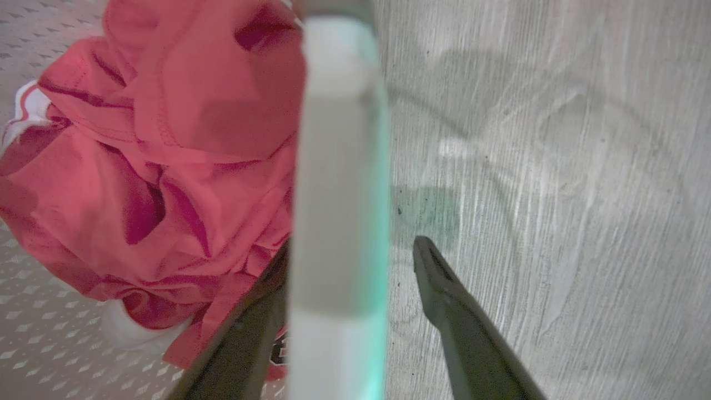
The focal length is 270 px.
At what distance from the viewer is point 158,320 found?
0.189 meters

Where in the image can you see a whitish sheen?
[455,146]
